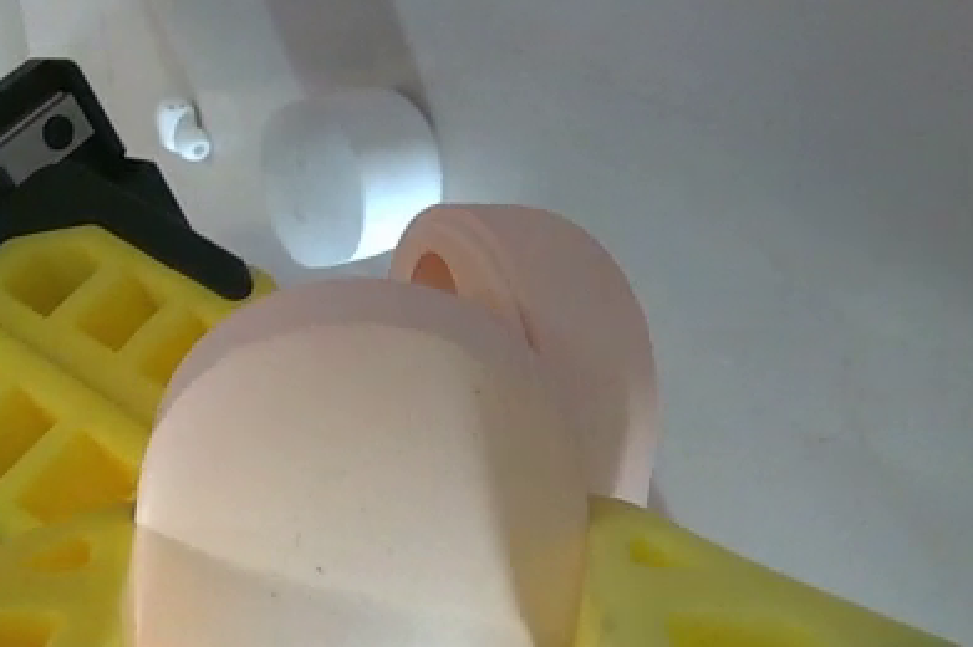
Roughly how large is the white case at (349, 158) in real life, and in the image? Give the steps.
Actual size ≈ 3.8 cm
Endpoints: (338, 90), (366, 257)
Size in pixels = √((366 − 338)² + (257 − 90)²) = 169 px
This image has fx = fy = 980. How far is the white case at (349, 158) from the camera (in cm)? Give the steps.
Distance from the camera = focal length × actual size ÷ size in pixels = 980 × 3.8 ÷ 169 = 22.0 cm
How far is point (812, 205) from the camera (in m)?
0.141
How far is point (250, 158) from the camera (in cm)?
33.6
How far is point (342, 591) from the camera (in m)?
0.080
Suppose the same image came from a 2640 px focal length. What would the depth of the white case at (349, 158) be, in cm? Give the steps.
Distance from the camera = focal length × actual size ÷ size in pixels = 2640 × 3.8 ÷ 169 = 59.4 cm
